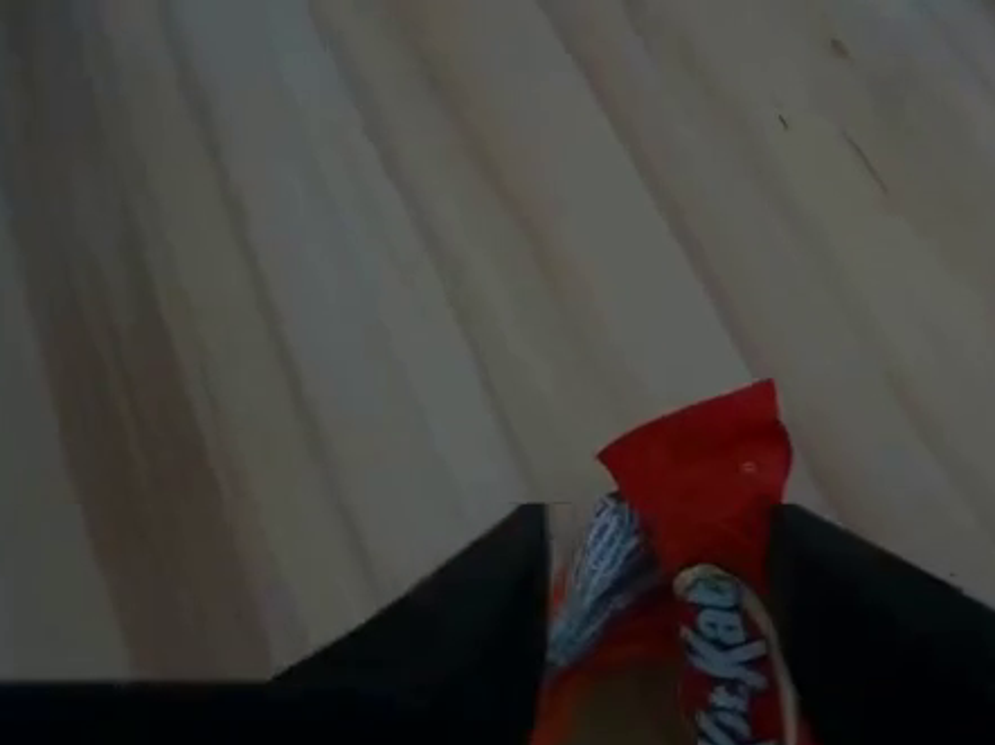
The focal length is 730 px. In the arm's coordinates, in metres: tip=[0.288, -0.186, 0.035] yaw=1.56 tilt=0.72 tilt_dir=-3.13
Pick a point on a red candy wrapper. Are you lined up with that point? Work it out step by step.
Red candy wrapper: pixel (696, 464)
Where the gripper would land if lowered straight down: (664, 534)
Error right in the image: about 0.005 m
Error up in the image: about 0.011 m
Image right, in the arm's axes = (cos(yaw), sin(yaw)) = (cos(1.56), sin(1.56)) = (0.011, 1.000)
Image up, in the arm's axes = (-sin(yaw), cos(yaw)) = (-1.000, 0.011)
Move = error right * image right + error up * image up = 0.005 * (0.011, 1.000) + 0.011 * (-1.000, 0.011) = (-0.011, 0.005) m
Target = tip + move = (0.288, -0.186) + (-0.011, 0.005) = (0.277, -0.181) m
Length of the move = sqrt((-0.011)^2 + 0.005^2) = 0.012 m
Lined up (within 0.02 m)? 0.012 < 0.02, so yes
